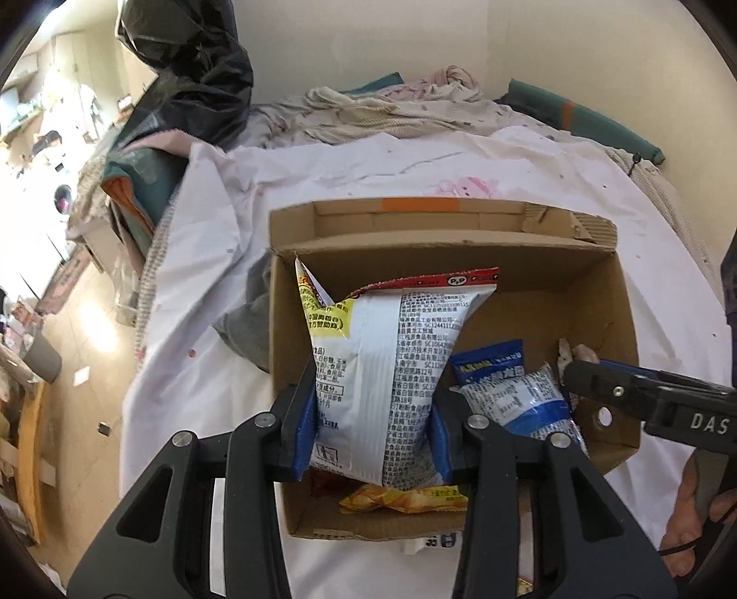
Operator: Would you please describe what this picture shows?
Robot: A gripper with blue-padded fingers holds a white printed bag over an open cardboard box containing other packets, set on a white cloth in a cluttered room.
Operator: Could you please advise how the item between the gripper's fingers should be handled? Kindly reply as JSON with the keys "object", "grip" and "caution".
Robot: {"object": "white printed bag", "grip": "hold gently but firmly from both sides", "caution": "avoid squeezing hard, as the thin packaging could crumple or tear"}
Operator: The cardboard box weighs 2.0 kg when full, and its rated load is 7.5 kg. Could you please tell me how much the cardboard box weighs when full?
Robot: 2.0 kg
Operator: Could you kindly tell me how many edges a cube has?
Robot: A cube has 12 edges.
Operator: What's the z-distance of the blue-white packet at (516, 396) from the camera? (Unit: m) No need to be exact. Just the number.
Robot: 0.18
